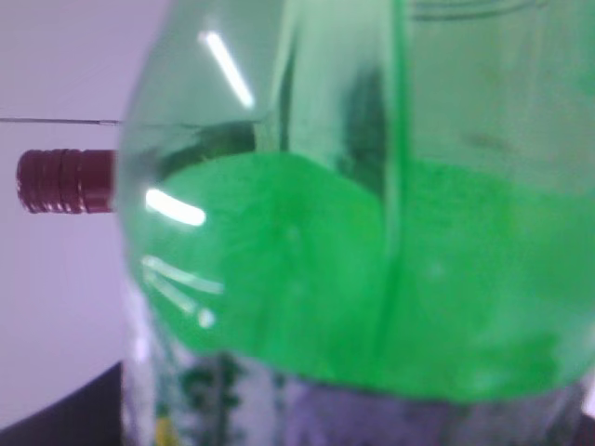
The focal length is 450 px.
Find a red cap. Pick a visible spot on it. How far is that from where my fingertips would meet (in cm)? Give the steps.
Where the fingertips would meet: pixel (308, 332), depth ≈ 12.0 cm
Red cap: pixel (64, 181), depth ≈ 20.2 cm
Ahead = object depth − fingertip depth = 20.2 − 12.0 = 8.2 cm
Right of the fingertips ≈ -10.6 cm
Down from the fingertips ≈ -4.5 cm
Straight-line distance = √(ahead² + right² + down²) = √(8.2² + (-10.6)² + (-4.5)²) = 14.1 cm
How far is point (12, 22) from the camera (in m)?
0.374
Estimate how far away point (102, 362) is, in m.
0.472
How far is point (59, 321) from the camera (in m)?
0.454
